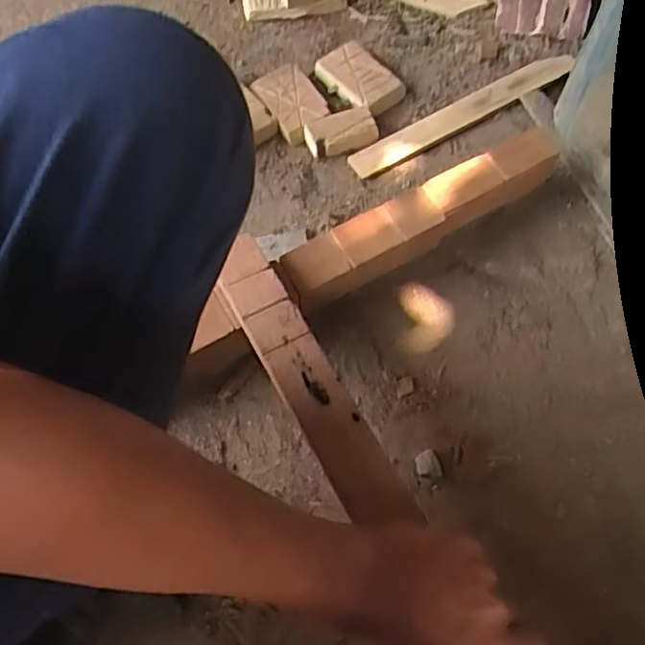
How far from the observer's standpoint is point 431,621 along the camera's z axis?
13.78 inches

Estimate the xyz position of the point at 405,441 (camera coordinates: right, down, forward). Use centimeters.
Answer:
(7.0, 10.0, 56.5)

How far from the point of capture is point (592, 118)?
0.611 meters

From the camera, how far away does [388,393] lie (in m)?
0.576

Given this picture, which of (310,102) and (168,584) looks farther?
(310,102)

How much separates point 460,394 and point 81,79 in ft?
1.360

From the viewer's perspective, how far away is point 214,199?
29.7 centimetres

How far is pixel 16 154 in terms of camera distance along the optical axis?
9.81 inches

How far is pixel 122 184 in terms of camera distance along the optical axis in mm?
268

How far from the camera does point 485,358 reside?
59.0cm

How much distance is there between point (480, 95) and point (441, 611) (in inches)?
21.45

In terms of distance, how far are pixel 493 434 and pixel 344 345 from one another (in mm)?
202

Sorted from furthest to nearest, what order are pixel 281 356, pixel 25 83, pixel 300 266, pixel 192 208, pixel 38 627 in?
pixel 300 266 → pixel 281 356 → pixel 38 627 → pixel 192 208 → pixel 25 83

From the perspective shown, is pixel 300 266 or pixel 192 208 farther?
pixel 300 266

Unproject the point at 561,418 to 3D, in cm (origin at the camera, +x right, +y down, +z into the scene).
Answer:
(20.3, 8.2, 56.7)

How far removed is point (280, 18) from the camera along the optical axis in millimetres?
796

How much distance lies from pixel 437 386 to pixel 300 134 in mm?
305

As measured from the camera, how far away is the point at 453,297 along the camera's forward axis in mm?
620

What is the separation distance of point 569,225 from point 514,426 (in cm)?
22.3

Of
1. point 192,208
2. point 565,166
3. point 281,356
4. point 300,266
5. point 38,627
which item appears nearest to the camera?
point 192,208

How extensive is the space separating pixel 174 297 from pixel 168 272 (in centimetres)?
1.7

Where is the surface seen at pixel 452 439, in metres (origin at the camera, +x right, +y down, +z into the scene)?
(0.109, 0.098, 0.563)

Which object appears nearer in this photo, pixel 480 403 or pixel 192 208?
pixel 192 208
